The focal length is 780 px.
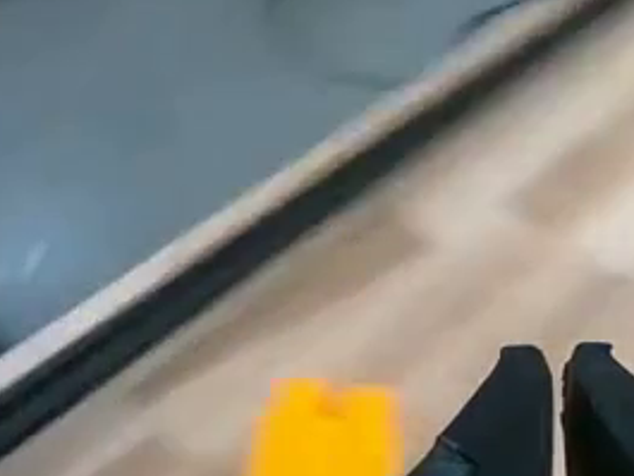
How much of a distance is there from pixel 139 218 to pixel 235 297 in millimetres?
1011

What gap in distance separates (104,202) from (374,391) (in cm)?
111.1

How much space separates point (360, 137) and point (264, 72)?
113.5 cm

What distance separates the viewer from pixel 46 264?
1.36 metres

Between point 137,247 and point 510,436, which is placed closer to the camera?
point 510,436

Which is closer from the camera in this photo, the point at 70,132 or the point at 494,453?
the point at 494,453

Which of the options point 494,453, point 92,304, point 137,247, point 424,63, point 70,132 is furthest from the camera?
point 424,63

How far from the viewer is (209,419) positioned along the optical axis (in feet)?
1.29

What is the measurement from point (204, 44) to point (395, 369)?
128.8 centimetres

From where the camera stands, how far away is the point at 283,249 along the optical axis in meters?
0.43

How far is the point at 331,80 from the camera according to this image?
1561 millimetres

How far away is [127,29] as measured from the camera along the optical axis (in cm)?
159.6

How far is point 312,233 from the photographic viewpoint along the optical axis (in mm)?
441

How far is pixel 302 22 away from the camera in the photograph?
5.346 ft

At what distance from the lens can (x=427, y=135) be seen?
46.6 centimetres

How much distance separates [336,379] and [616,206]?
0.669 feet

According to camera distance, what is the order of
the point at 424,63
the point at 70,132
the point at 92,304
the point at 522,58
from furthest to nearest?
1. the point at 424,63
2. the point at 70,132
3. the point at 522,58
4. the point at 92,304

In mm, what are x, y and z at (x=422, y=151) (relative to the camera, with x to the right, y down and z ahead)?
(64, -52, 470)

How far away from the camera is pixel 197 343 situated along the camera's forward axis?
1.350 ft

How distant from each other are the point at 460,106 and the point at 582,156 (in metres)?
0.09

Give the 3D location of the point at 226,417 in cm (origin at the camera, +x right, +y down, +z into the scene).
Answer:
(-4.2, 8.7, 39.4)

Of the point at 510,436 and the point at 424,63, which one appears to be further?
the point at 424,63

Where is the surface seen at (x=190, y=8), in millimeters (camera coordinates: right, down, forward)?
(-242, -457, 1631)
